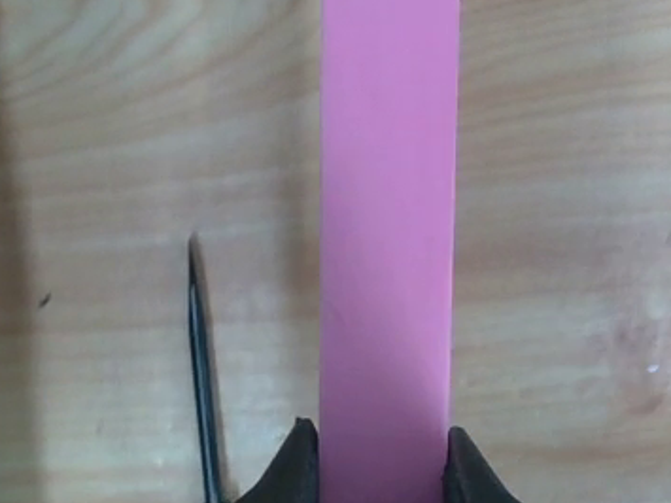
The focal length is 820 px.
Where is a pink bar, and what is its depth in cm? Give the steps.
Pixel: (392, 157)
Opposite edges: (320, 327), (450, 327)
Size in pixels = 450 - 320 = 130 px
Physical size ≈ 1.9 cm
Distance from the camera = focal length × physical size / size in pixels = 820 × 1.9 / 130 = 12.0 cm
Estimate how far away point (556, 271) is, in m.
0.200
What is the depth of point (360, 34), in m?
0.110
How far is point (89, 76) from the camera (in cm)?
18.4
